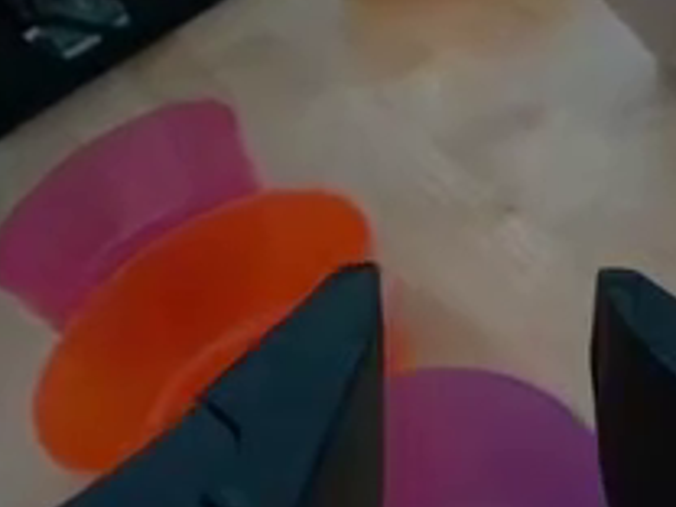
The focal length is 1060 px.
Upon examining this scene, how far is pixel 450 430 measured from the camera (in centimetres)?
26.8

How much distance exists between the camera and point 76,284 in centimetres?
46.1

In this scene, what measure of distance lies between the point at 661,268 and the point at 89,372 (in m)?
0.188

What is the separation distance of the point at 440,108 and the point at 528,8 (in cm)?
8.0

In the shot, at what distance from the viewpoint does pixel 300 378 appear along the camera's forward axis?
0.080 m

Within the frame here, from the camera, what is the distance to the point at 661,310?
9.1 cm

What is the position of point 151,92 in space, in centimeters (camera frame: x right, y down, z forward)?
(-11.4, -9.9, 63.7)

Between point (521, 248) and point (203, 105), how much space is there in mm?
168

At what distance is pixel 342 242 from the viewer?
0.355 m

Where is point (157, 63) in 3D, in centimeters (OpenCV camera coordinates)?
(-11.6, -12.4, 67.3)

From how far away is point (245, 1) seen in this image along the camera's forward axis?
695mm

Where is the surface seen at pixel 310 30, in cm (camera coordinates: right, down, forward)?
(-1.6, -13.0, 60.3)

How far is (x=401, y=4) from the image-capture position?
571mm

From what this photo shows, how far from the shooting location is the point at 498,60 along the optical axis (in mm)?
470

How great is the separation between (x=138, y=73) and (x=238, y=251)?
337 mm

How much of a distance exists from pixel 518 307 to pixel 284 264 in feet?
0.291

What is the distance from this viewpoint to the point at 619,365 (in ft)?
0.293
